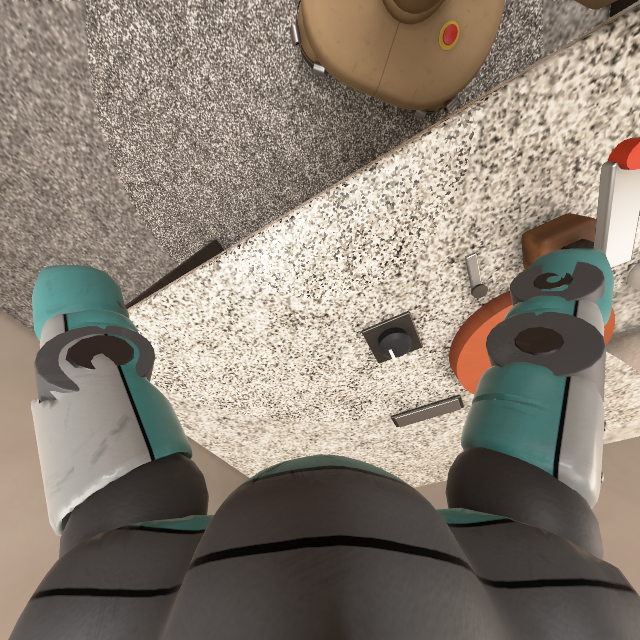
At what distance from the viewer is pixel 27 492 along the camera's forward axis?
111.1 centimetres

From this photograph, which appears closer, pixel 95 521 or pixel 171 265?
pixel 95 521

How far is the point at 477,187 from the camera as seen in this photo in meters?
0.346

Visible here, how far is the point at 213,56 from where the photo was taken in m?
0.772

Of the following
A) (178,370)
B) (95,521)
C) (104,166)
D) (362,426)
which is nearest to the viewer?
(95,521)

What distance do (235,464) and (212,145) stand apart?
3.701 ft

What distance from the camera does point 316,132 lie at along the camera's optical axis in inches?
34.65

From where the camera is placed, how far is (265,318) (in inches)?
18.33

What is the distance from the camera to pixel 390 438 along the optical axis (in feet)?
2.281

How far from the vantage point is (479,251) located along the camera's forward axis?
39.8cm

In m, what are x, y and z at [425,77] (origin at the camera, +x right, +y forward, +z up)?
(0.270, 0.616, 0.621)

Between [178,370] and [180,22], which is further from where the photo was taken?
[180,22]

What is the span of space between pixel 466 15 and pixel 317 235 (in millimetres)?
693

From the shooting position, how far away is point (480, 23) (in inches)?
22.29

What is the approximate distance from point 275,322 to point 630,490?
235.6 cm

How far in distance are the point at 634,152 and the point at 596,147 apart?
145 millimetres

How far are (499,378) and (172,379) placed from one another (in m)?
0.638

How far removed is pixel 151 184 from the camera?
96.6 cm

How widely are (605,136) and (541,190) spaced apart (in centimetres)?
8.2

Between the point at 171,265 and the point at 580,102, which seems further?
the point at 171,265

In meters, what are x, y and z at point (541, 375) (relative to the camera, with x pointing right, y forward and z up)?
(0.051, 0.056, -0.013)

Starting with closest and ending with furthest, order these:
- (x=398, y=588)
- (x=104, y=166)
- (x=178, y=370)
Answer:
(x=398, y=588) → (x=178, y=370) → (x=104, y=166)

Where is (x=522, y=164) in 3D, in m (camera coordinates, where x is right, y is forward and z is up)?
(0.279, 0.332, 0.214)
